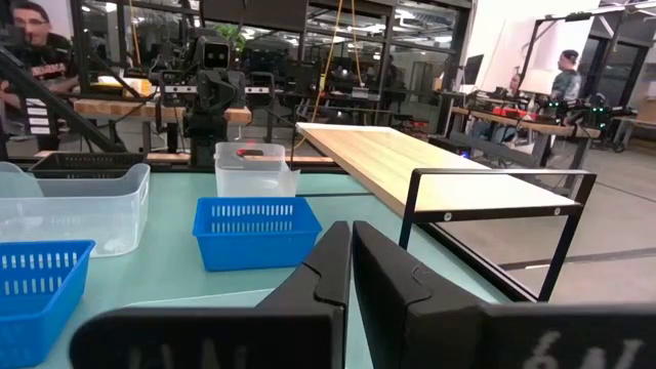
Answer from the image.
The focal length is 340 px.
What's the along-axis gap between the gripper tips and the blue basket at (258, 235)?
[A] 76 cm
[B] 15 cm
[C] 44 cm
[D] 25 cm
D
how much further forward from the fingertips to the black frame rail at (426, 218)
[A] 24 cm
[B] 14 cm
B
Compared with the jaws, is the black frame rail at (426, 218) on the left or the right?
[A] left
[B] right
B
do i go right to grab the blue basket at (258, 235)?
[A] Yes
[B] No
B
